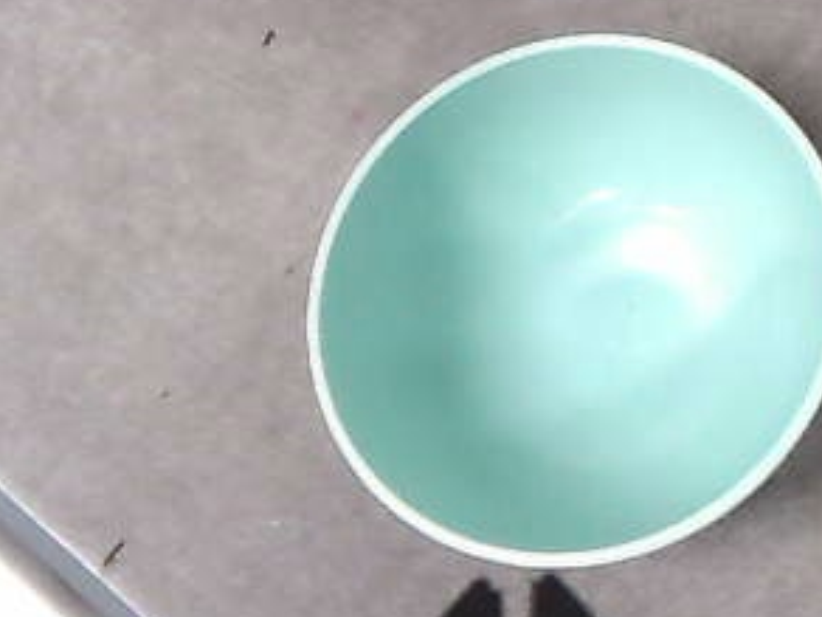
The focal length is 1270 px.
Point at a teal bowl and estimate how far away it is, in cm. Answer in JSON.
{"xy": [578, 297], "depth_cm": 32.9}
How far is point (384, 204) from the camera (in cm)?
31.0
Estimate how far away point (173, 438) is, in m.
0.357
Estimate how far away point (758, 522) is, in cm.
30.2
